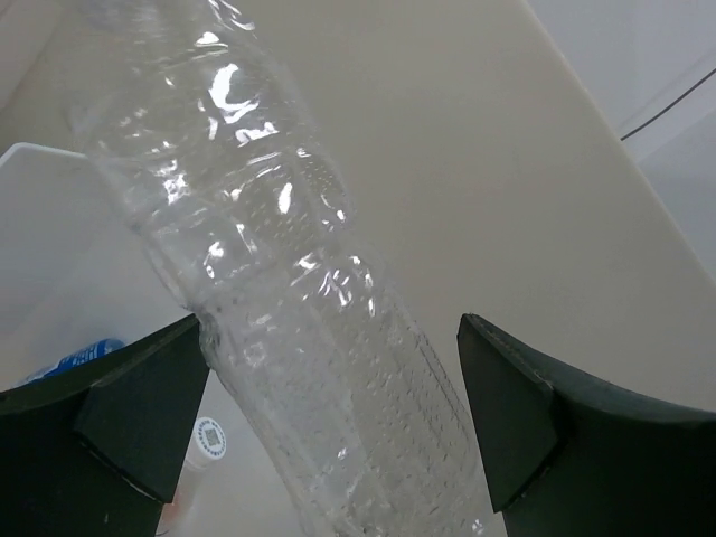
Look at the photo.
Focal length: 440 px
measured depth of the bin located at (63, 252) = 25.6 cm
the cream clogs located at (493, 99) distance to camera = not in this picture
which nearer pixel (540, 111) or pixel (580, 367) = pixel (540, 111)
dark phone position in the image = no dark phone in view
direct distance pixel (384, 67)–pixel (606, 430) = 42.7 cm
